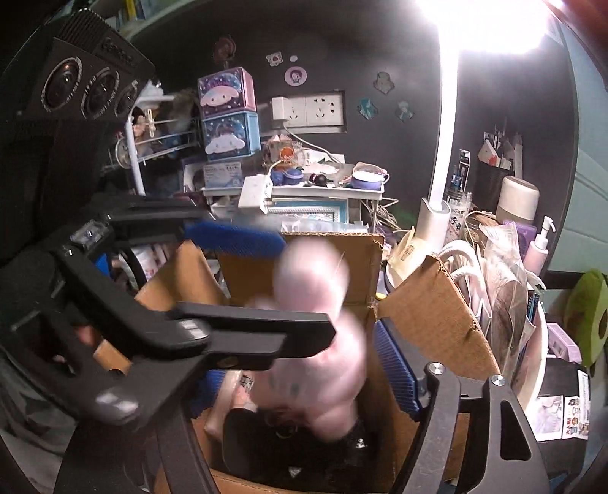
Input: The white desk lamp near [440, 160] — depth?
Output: approx. 30.3 centimeters
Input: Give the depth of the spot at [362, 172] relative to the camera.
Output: approx. 35.9 centimeters
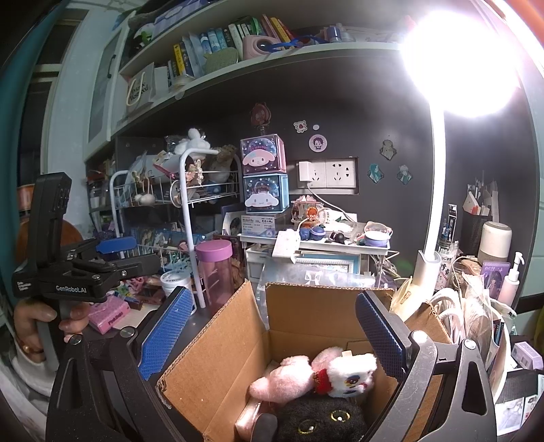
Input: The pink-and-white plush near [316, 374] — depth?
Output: approx. 17.1 centimeters
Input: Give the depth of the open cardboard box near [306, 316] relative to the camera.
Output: approx. 20.7 centimeters
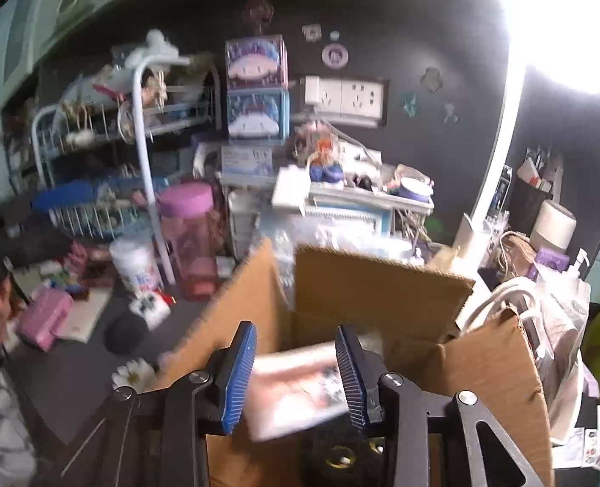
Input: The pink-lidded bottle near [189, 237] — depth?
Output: approx. 31.6 centimeters
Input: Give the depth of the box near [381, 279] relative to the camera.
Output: approx. 17.0 centimeters
